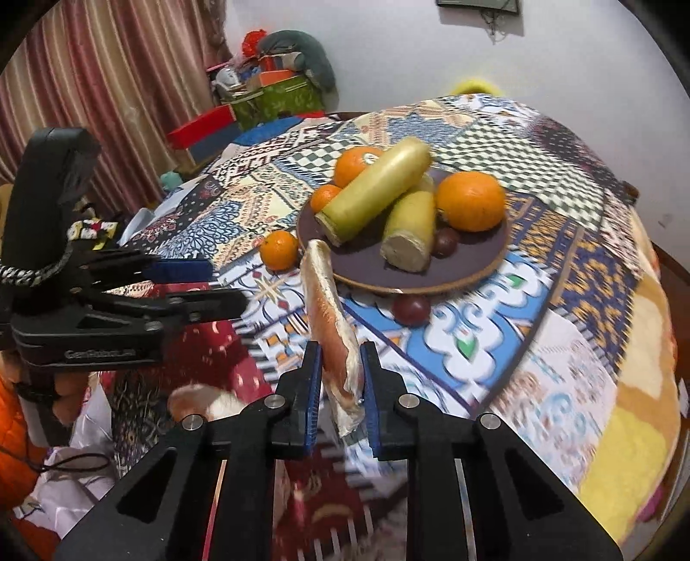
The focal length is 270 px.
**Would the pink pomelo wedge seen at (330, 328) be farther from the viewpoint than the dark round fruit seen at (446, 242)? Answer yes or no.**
no

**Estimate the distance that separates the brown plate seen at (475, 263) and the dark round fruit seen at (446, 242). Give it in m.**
0.029 metres

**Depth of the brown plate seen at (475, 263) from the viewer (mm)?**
178 millimetres

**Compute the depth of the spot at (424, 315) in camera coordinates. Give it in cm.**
15.9 centimetres

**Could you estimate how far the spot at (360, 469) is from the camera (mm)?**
111 millimetres

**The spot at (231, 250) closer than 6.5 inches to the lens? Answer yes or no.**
no

